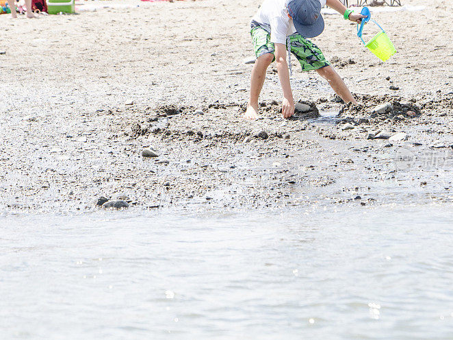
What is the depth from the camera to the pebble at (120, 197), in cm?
768.0
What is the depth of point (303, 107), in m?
11.531
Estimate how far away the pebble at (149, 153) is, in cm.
945.3
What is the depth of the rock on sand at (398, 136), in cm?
1000.0
